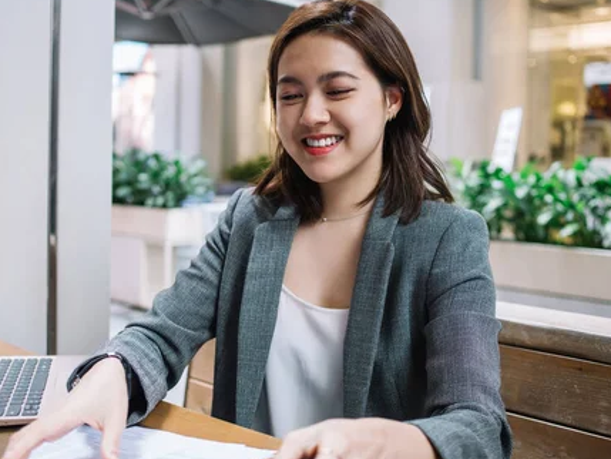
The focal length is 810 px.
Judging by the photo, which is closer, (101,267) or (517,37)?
(101,267)

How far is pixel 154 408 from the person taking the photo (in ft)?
4.00

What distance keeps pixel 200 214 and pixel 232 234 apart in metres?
4.40

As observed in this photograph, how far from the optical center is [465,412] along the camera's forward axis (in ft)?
3.27

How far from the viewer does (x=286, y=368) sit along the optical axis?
139 centimetres

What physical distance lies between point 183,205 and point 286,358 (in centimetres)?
467

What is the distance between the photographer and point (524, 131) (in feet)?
27.9

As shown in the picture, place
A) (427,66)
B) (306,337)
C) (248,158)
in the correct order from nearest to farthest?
(306,337)
(427,66)
(248,158)

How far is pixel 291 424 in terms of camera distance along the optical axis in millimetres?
1387

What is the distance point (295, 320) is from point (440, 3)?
7.06 meters

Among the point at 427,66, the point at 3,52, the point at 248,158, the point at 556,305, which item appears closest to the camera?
the point at 3,52

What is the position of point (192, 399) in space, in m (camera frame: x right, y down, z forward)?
(-0.31, 0.47, 2.21)

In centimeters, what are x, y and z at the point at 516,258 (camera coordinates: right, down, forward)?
(115, 16, 442)

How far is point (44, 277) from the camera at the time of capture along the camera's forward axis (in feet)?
6.54

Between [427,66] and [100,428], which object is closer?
[100,428]

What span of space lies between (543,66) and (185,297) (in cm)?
795

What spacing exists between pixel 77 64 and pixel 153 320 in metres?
0.91

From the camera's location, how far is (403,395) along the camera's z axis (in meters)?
1.29

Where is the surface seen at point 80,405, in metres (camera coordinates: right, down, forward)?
(-0.28, 0.22, 1.01)

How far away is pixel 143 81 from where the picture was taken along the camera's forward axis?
11.7m

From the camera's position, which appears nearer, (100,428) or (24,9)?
(100,428)

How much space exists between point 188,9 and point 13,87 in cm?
377

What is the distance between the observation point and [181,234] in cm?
574
